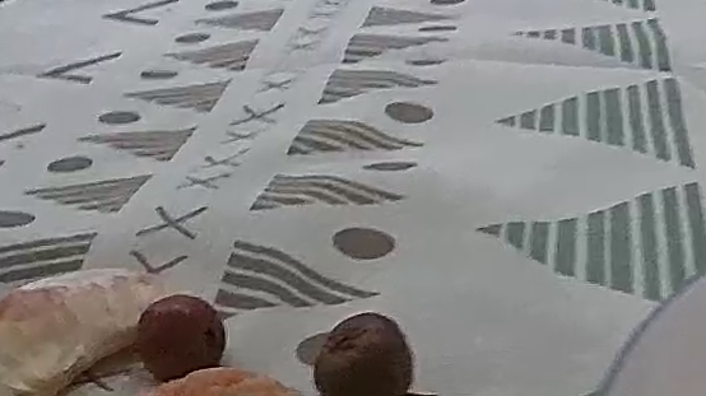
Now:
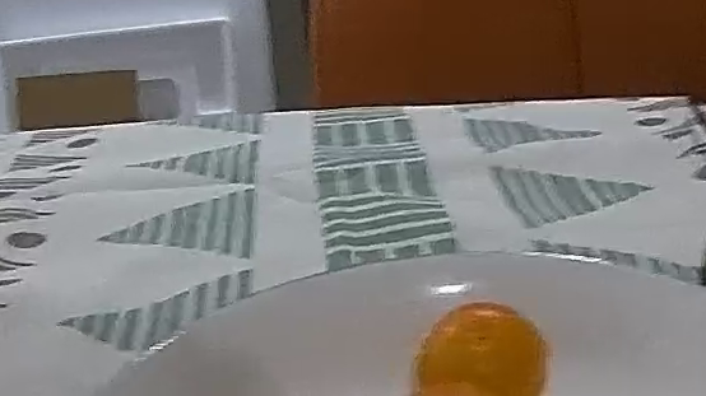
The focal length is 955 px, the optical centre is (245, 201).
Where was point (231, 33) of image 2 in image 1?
out of view
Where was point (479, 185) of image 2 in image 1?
out of view
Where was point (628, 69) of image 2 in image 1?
out of view
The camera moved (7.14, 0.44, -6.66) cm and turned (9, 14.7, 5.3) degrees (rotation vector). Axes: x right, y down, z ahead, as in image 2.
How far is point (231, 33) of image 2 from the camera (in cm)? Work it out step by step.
Same point in image 1: out of view, so can't triangulate
Estimated depth ~ 179.0 cm
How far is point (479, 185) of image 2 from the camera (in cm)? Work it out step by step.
Same point in image 1: out of view, so can't triangulate
Estimated depth ~ 44.5 cm
